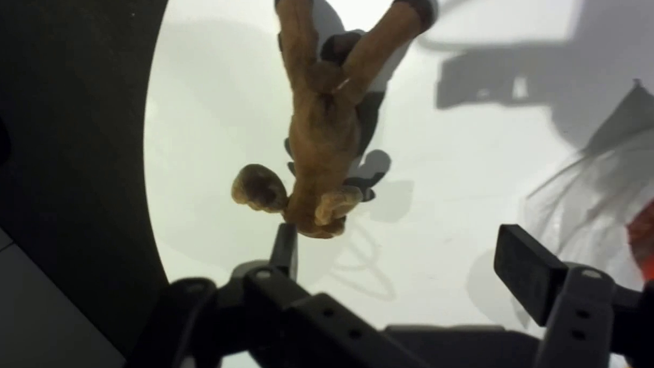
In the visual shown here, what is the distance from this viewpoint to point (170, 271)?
0.524 metres

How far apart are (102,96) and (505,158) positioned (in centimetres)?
146.8

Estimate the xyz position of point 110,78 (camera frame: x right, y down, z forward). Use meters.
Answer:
(-0.748, -0.365, 1.359)

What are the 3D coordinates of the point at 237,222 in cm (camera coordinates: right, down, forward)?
(-10.2, 4.4, 44.9)

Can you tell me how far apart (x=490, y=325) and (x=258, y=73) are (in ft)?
1.141

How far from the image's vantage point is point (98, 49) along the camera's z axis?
132.0 centimetres

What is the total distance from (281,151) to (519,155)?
21.4 cm

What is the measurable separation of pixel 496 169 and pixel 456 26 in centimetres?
12.2

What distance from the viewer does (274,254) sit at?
131mm

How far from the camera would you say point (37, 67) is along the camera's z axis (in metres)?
1.429

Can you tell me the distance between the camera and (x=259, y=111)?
377 mm

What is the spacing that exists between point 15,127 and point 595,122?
1975 mm

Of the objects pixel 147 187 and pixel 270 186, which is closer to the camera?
pixel 270 186

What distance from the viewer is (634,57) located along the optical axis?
0.274 metres

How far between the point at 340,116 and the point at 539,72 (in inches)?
6.11

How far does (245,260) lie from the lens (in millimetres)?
475

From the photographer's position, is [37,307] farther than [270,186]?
Yes

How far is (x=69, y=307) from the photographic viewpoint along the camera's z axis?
198.5 cm

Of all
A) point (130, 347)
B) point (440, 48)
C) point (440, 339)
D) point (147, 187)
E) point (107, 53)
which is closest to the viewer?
point (440, 339)

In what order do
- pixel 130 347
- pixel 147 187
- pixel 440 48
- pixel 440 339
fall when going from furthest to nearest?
pixel 130 347 → pixel 147 187 → pixel 440 48 → pixel 440 339

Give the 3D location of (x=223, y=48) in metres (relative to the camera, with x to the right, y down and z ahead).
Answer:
(-0.094, -0.123, 0.358)

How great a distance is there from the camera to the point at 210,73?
1.225 feet
